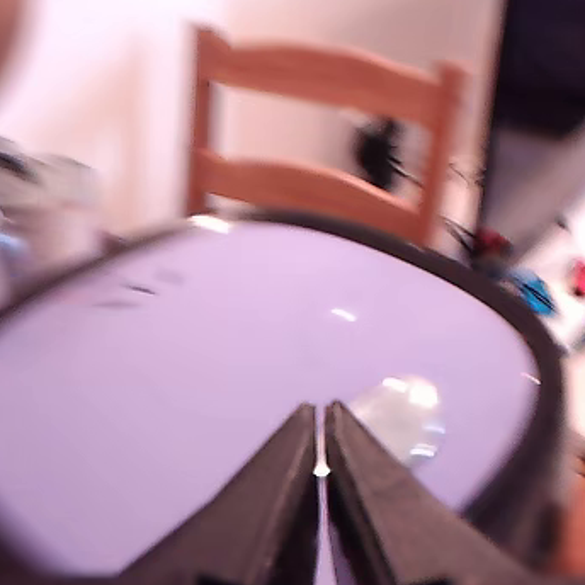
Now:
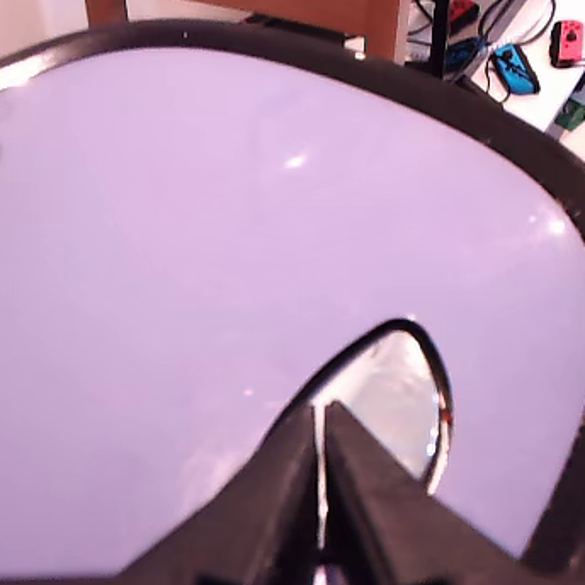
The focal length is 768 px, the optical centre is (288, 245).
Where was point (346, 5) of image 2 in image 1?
[394, 222]
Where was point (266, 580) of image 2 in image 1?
on the gripper
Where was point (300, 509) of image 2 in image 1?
on the gripper
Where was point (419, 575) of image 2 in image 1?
on the gripper
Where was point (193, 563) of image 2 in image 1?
on the gripper
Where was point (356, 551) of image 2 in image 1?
on the gripper
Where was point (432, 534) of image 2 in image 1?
on the gripper
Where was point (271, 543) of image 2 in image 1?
on the gripper
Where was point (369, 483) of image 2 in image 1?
on the gripper
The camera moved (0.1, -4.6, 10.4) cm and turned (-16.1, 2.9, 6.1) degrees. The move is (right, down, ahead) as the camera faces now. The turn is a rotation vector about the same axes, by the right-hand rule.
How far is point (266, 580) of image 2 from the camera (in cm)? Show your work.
Same point in image 1: it moves with the camera, so can't triangulate
Estimated depth ≈ 8.2 cm
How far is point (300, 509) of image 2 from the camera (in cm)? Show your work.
Same point in image 1: it moves with the camera, so can't triangulate
Estimated depth ≈ 10.2 cm
